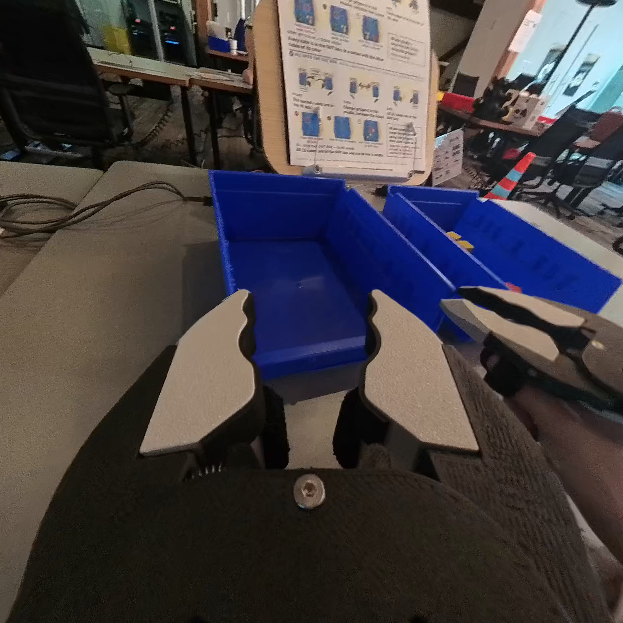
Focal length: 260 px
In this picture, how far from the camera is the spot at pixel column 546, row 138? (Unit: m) From the viewpoint of this photo, the spot at pixel column 546, row 138 is 2.23 metres away.
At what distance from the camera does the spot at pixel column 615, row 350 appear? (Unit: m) The distance from the camera to the spot at pixel column 615, row 350 is 0.18 metres.
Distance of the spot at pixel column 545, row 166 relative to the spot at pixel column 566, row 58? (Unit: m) The actual distance between the spot at pixel column 566, row 58 and the spot at pixel column 545, row 166 is close to 4.60 metres.
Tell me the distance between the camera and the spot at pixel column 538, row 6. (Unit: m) The spot at pixel column 538, row 6 has a depth from the camera of 3.90 metres.
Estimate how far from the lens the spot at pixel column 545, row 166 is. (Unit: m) The camera is separated from the spot at pixel column 545, row 166 by 2.51 metres.
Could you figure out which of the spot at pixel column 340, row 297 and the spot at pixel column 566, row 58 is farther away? In terms of distance to the camera, between the spot at pixel column 340, row 297 and the spot at pixel column 566, row 58 the larger belongs to the spot at pixel column 566, row 58.
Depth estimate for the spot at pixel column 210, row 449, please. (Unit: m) The camera depth at the spot at pixel column 210, row 449 is 0.06 metres.
